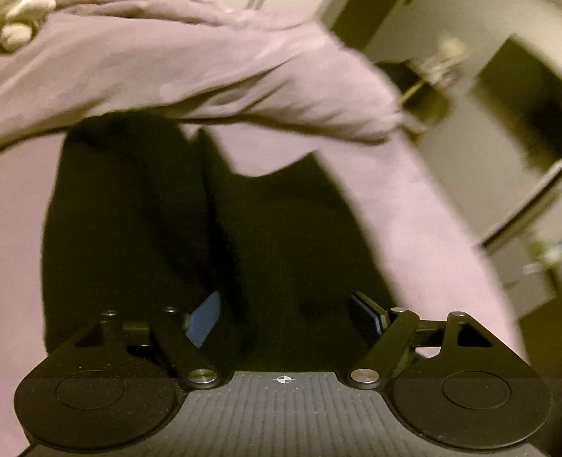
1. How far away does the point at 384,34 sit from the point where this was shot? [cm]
229.4 centimetres
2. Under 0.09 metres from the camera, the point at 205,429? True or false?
true
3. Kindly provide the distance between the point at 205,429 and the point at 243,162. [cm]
39.3 centimetres
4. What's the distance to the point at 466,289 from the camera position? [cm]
44.0 centimetres
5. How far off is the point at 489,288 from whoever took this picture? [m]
0.490 metres
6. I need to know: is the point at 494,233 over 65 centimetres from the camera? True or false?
true
